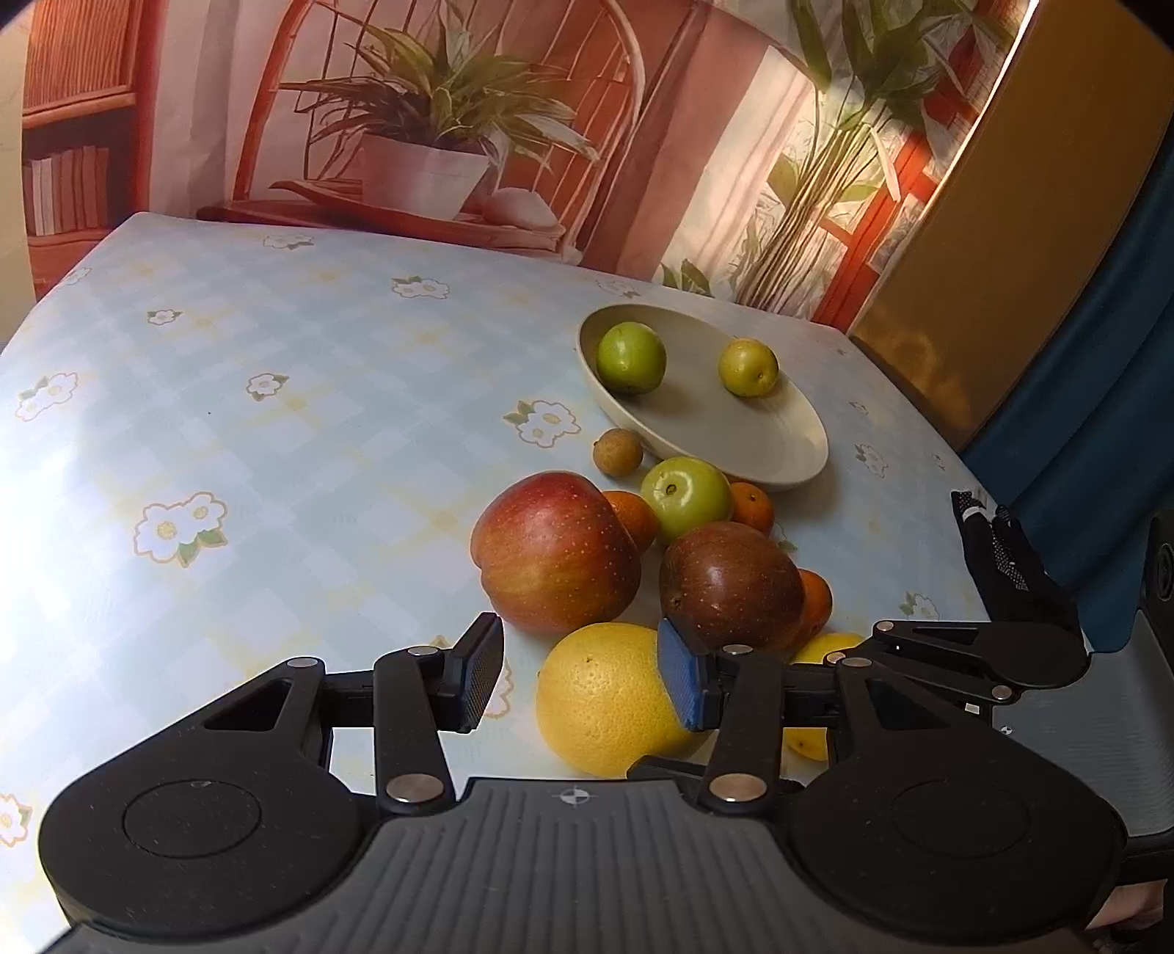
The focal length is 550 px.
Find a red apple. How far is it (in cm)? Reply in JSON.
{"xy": [554, 553], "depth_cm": 19.8}
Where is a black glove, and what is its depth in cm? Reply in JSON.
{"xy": [1004, 551], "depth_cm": 39.9}
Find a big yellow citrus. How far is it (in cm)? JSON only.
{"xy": [601, 697], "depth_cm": 16.7}
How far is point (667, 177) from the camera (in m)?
0.581
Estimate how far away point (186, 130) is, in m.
0.365
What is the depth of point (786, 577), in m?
0.220
